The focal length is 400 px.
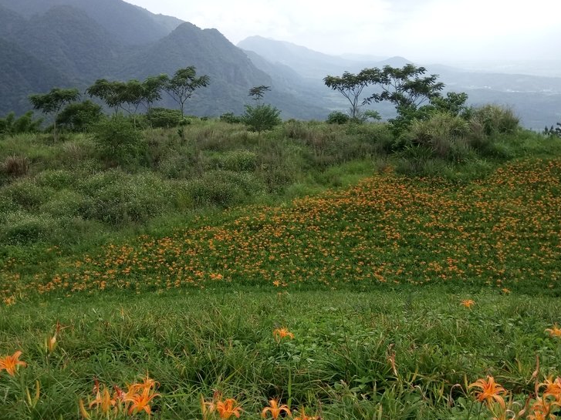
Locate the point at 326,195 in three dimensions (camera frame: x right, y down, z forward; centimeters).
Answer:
(156, -49, 1350)

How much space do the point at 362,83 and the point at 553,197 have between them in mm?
28597

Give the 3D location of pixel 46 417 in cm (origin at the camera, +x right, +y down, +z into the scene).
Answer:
(-123, 109, 210)

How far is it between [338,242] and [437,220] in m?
3.10

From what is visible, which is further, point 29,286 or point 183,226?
point 183,226

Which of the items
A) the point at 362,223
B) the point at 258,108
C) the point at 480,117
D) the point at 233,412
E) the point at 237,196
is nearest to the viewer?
the point at 233,412

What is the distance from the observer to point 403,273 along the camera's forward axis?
28.6ft

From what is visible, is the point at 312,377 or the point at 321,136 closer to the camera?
the point at 312,377

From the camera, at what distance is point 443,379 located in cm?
256

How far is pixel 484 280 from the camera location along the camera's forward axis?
323 inches

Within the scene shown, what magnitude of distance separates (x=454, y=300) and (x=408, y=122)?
43.6 ft

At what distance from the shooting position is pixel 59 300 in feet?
24.5

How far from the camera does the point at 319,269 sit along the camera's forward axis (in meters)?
8.94

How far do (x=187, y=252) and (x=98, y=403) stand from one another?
318 inches

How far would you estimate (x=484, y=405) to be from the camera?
208cm

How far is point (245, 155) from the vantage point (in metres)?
17.4

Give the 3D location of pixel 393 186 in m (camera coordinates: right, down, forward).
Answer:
(3.84, -0.78, 13.65)

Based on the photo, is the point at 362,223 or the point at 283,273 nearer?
the point at 283,273

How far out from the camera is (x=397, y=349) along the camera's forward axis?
2.88 meters

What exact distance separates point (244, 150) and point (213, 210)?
632 cm

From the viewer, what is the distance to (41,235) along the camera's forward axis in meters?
11.1

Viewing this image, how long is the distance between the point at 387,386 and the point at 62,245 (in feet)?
34.0

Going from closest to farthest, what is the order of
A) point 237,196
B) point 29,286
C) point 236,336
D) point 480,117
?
point 236,336 → point 29,286 → point 237,196 → point 480,117
